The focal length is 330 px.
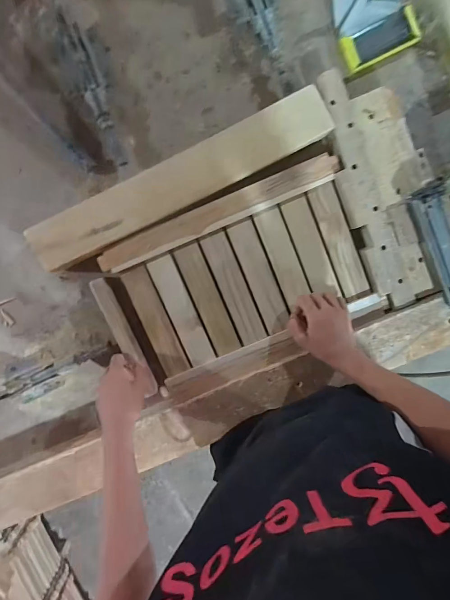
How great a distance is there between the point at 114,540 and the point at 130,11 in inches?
30.85

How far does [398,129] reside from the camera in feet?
1.81

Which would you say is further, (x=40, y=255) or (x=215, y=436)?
(x=215, y=436)

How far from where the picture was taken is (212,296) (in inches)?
23.68

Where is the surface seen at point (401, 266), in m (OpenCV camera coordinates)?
(0.312, -0.059, 0.588)

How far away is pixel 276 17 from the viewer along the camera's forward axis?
544 millimetres

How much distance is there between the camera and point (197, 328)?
0.61 meters

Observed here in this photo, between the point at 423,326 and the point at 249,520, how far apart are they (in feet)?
1.52

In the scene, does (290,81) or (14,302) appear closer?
(290,81)

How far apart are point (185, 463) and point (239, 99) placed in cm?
141.0

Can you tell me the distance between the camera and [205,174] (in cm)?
54.0

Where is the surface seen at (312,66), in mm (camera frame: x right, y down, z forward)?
(150, -400, 571)

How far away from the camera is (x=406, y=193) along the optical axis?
567 millimetres

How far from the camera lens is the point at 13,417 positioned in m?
0.64

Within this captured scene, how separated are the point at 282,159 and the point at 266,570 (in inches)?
21.23

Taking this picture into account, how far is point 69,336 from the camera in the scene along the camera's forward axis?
621 millimetres

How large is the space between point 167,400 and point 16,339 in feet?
1.01

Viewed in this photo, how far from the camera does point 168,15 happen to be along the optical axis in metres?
0.55

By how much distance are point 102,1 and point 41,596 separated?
1805 millimetres

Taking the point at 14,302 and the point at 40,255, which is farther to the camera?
the point at 14,302

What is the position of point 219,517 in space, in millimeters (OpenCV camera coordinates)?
(-6, 217, 332)
